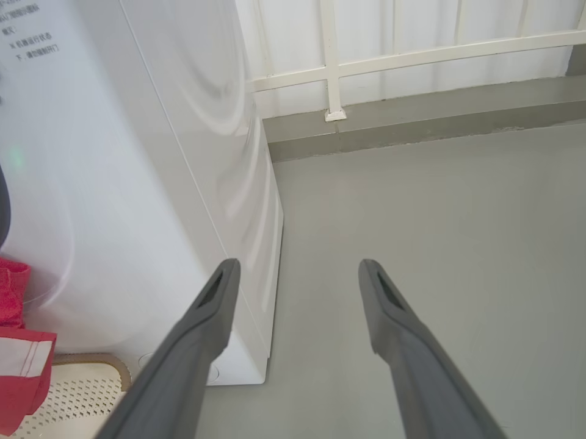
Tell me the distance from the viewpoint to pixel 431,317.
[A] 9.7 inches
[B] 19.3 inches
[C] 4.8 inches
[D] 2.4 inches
[B]
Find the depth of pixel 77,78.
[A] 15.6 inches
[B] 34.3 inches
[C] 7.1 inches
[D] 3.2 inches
[C]
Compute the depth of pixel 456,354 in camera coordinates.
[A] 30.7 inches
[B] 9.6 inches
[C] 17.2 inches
[C]
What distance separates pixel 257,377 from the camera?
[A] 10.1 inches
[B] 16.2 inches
[B]
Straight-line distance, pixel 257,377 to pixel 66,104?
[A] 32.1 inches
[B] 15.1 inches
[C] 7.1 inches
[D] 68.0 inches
[B]
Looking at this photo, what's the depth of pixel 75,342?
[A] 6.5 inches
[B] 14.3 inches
[B]
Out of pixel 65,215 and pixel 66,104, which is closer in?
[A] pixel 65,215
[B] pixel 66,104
[B]
